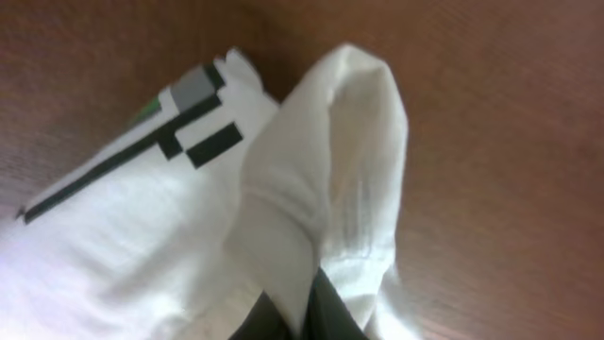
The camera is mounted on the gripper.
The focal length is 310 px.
**Question:** Is the white cloth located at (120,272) positioned to the left or right of the gripper in this frame?
**Answer:** left

**Question:** Measured only along the gripper's pointing direction, how far away from the fingertips is the white cloth?
**Answer:** 3.4 centimetres

